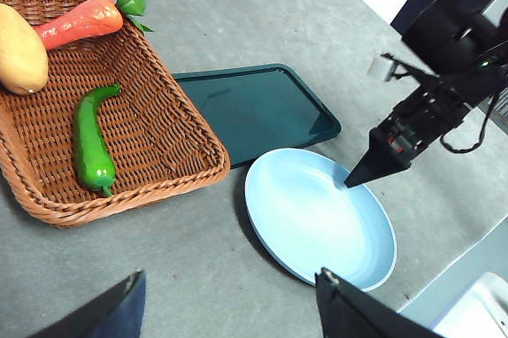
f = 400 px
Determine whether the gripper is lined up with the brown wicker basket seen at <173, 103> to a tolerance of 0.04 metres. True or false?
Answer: False
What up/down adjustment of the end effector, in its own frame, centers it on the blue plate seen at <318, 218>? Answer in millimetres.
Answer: down by 119
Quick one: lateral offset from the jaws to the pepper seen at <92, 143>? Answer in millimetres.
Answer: left by 127
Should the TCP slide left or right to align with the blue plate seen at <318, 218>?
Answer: right
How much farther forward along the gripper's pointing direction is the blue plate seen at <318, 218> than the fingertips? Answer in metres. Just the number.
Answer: 0.334
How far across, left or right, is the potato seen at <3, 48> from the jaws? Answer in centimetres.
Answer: left by 20.2
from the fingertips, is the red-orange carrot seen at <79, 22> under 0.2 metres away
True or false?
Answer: False
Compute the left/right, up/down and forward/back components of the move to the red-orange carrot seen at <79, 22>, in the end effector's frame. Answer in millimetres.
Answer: left by 166, up by 100, forward by 364
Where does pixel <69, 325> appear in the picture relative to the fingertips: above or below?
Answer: Below
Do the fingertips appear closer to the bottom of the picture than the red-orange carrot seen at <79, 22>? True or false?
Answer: True
